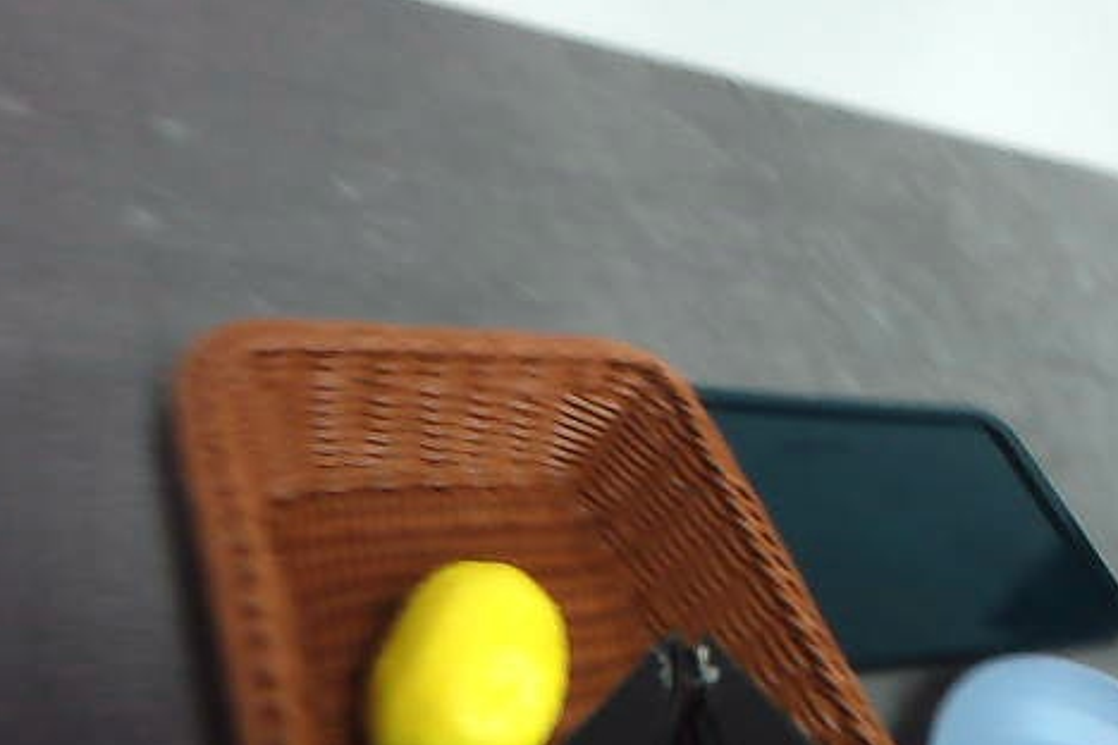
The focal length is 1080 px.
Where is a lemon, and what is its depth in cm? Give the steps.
Pixel: (469, 674)
Edge pixels: (382, 646), (551, 731)
Span in the image = √((551 - 382)² + (731 - 646)²) = 189 px
Physical span ≈ 5.5 cm
Distance from the camera = focal length × physical span / span in the image = 1080 × 5.5 / 189 = 31.4 cm
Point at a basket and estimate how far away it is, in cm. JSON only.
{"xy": [352, 454], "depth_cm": 39.4}
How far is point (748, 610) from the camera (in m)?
0.391
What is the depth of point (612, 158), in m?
0.680
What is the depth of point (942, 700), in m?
0.478
